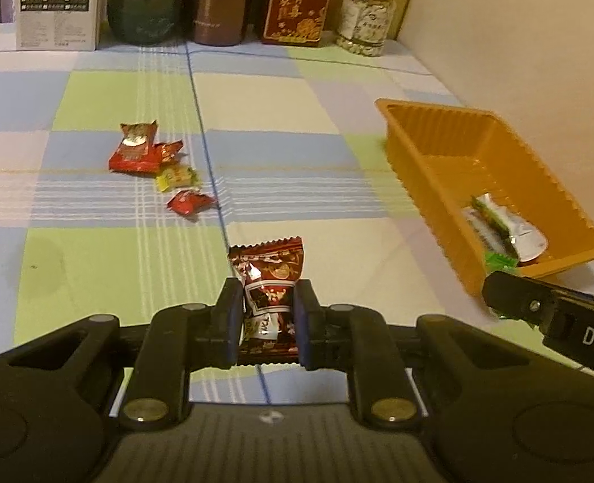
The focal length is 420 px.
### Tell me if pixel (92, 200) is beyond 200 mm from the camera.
Yes.

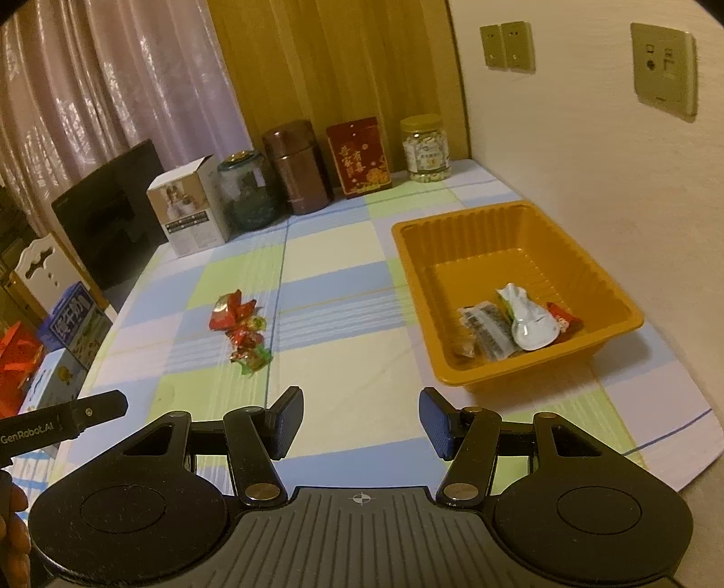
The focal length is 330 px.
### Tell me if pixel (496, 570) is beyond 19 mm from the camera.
Yes.

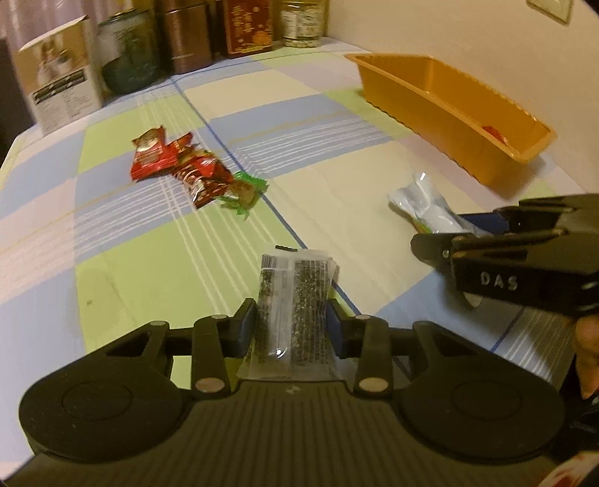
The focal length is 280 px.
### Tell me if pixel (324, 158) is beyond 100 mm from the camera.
Yes.

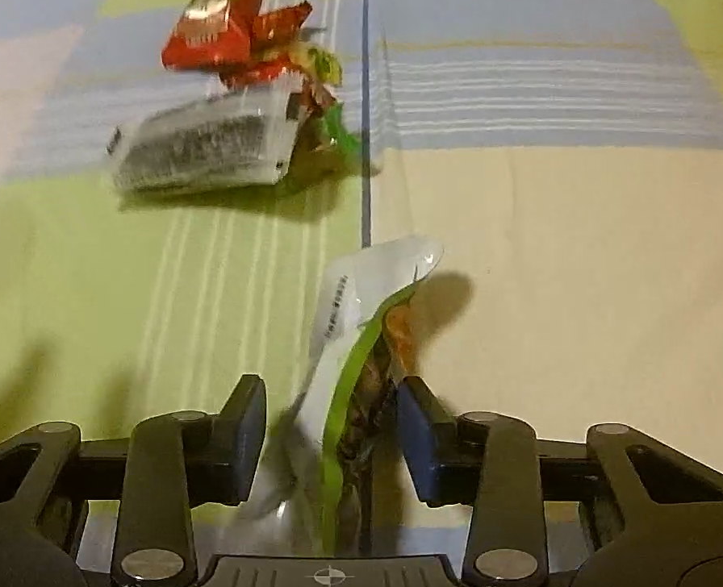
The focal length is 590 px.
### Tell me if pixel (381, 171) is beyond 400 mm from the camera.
No.

